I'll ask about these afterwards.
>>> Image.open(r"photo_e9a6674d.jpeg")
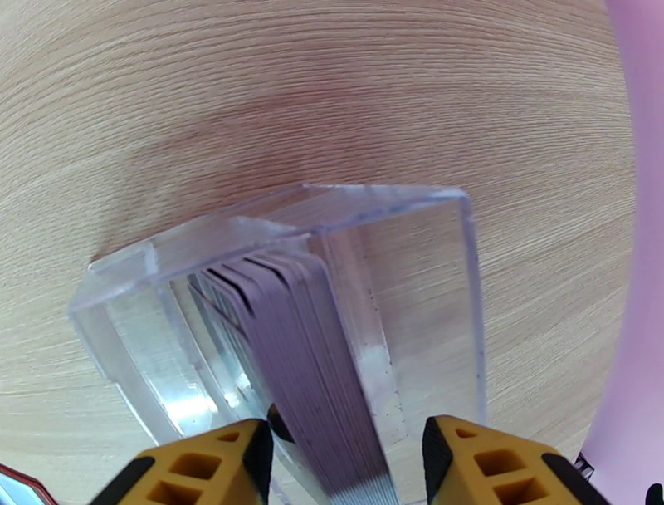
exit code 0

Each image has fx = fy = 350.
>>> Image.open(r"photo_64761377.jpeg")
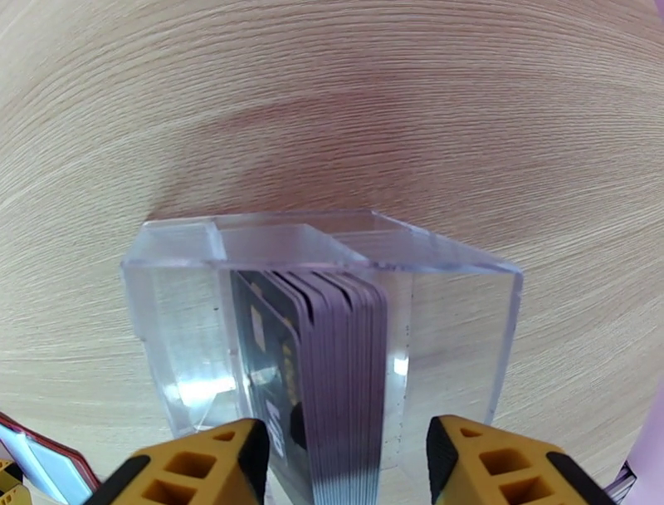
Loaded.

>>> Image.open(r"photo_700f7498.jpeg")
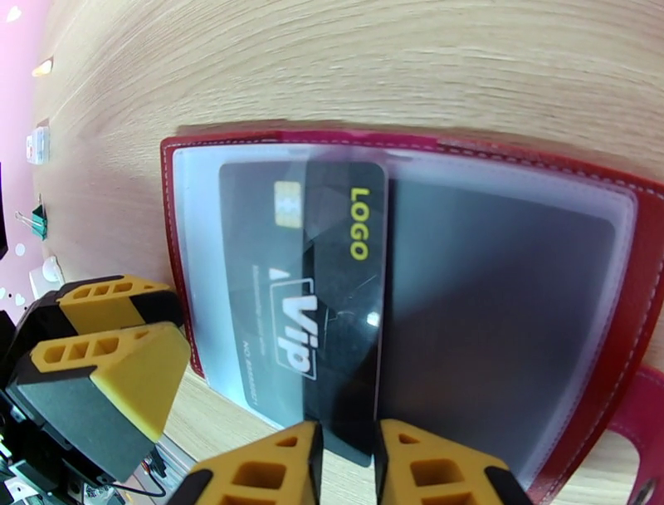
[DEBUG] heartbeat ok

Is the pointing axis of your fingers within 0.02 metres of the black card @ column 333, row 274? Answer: No
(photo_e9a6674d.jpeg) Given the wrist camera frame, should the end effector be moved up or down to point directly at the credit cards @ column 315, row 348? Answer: Looks like up.
